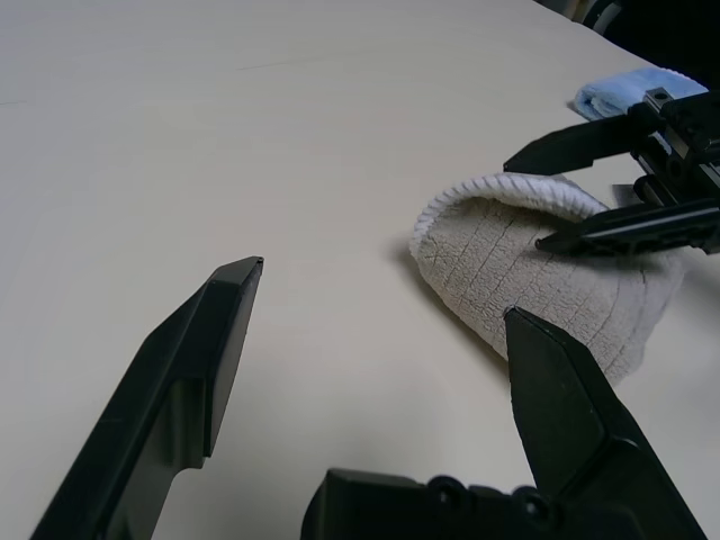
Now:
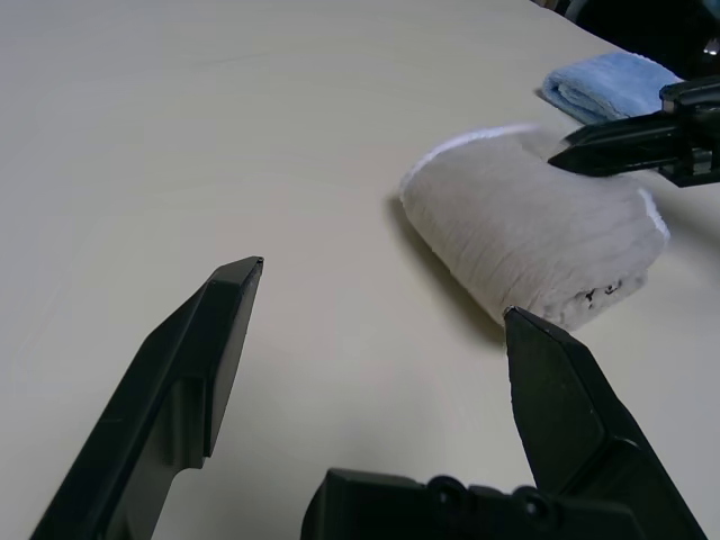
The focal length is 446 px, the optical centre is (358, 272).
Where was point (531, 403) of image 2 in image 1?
on the gripper
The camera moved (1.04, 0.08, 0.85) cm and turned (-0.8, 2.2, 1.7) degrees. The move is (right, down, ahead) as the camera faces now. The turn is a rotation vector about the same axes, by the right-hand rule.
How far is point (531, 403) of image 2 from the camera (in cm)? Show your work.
In image 1: it moves with the camera, so can't triangulate
Depth by eye ≈ 10.5 cm
